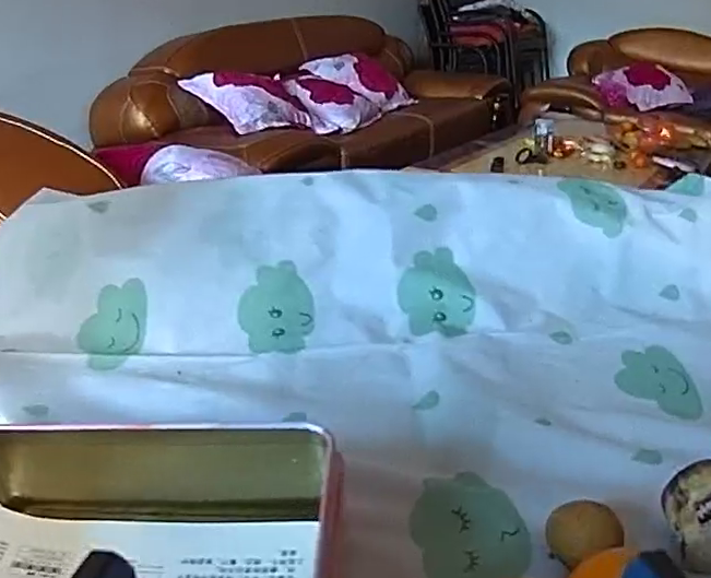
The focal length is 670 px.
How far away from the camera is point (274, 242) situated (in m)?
0.401

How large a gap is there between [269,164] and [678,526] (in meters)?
2.024

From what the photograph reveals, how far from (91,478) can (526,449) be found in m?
0.177

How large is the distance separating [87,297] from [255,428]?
0.674 ft

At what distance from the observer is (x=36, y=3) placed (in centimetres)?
223.2

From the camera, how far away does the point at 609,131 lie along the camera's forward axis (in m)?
2.152

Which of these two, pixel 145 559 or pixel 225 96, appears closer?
pixel 145 559

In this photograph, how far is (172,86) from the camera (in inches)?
97.21

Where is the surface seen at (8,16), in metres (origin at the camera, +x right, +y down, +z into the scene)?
(-1.304, -1.069, 2.142)

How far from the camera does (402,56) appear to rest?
12.504ft

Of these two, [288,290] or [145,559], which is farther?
[288,290]

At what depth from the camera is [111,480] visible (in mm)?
237

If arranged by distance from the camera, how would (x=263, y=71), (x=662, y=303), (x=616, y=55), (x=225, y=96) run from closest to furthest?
1. (x=662, y=303)
2. (x=225, y=96)
3. (x=263, y=71)
4. (x=616, y=55)

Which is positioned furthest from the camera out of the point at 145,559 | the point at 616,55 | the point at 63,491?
the point at 616,55

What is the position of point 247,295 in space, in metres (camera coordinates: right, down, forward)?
(-0.062, 0.003, 0.382)

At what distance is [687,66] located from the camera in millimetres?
3411

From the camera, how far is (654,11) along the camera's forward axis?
12.242 ft

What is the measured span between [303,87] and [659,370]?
2580mm

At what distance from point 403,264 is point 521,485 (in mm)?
172

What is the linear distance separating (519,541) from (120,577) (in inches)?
6.41

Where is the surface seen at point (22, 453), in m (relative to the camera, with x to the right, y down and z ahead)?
(-0.132, 0.061, 0.234)

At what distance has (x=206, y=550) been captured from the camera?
0.223m

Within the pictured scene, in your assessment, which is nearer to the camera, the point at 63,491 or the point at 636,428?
the point at 63,491
